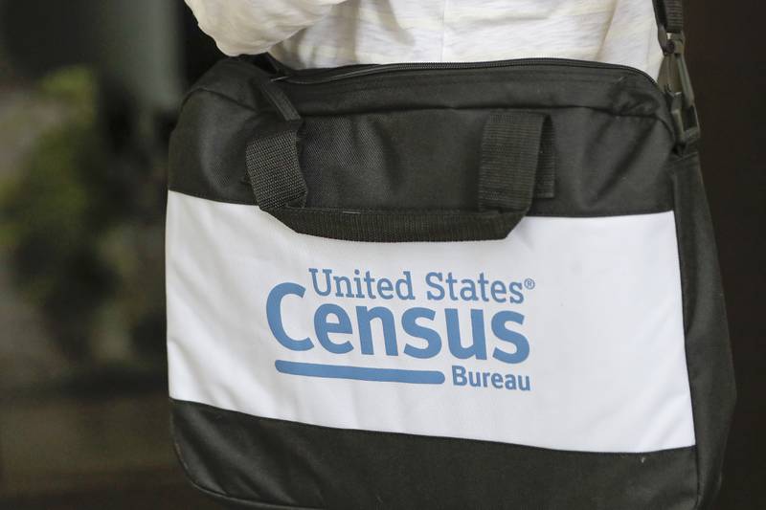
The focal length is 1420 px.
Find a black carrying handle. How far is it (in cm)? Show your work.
Position in the image: (497, 185)
Endpoints: (253, 190), (551, 179)
Apparent span = sqrt((551 - 253)**2 + (190 - 179)**2) = 298 px
True span ~ 19.9 cm
Distance = focal length * true span / apparent span = 1420 * 19.9 / 298 = 94.8 cm
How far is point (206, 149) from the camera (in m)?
1.035
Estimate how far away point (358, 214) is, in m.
0.970
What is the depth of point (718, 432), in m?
0.960
